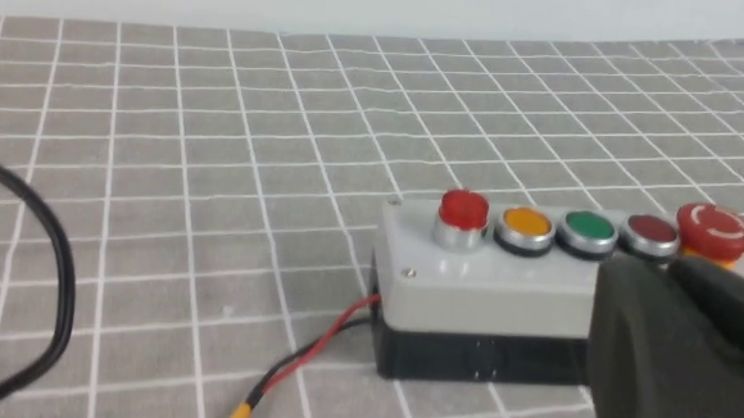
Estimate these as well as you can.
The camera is 297 mm above the table.
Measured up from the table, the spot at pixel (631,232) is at 78 mm.
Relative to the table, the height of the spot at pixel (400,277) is 65 mm.
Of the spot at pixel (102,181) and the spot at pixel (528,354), the spot at pixel (528,354) is higher.
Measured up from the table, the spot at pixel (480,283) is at 65 mm.
